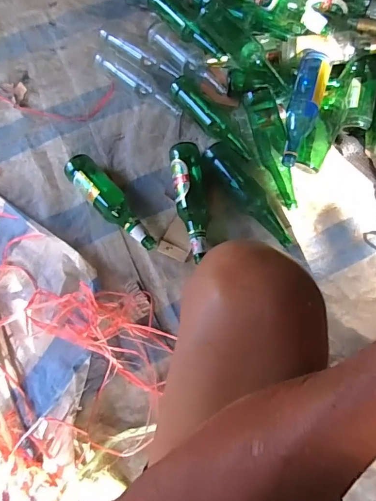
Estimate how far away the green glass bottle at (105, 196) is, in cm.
84.2
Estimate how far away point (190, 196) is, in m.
0.801
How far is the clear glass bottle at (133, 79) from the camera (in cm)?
97.9
